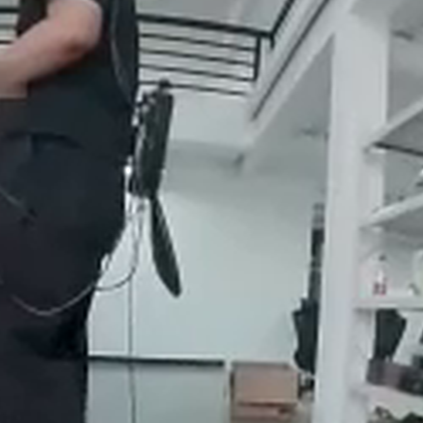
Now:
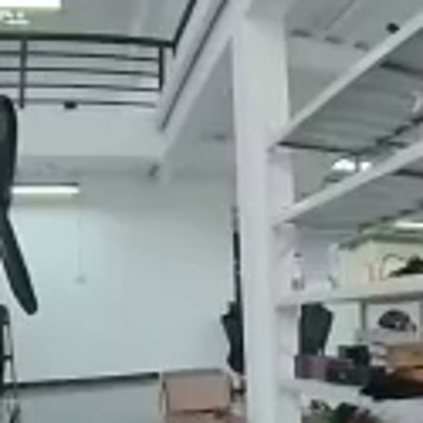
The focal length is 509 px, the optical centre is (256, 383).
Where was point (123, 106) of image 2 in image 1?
[215, 93]
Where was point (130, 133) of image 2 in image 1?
[219, 121]
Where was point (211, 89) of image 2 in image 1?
[308, 84]
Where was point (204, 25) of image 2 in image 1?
[305, 19]
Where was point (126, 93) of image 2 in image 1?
[220, 80]
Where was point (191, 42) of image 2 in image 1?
[290, 35]
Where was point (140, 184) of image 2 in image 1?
[224, 172]
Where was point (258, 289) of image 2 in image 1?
[338, 289]
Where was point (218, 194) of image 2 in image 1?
[302, 190]
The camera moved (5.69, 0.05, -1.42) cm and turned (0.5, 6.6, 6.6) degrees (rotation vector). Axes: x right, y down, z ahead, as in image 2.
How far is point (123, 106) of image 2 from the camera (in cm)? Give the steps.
Match in image 1: (215, 93)
Lens distortion: too large to triangulate
Depth by eye ≈ 469.4 cm
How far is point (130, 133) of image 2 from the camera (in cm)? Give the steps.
Match in image 1: (219, 121)
Lens distortion: too large to triangulate
Depth by eye ≈ 468.1 cm
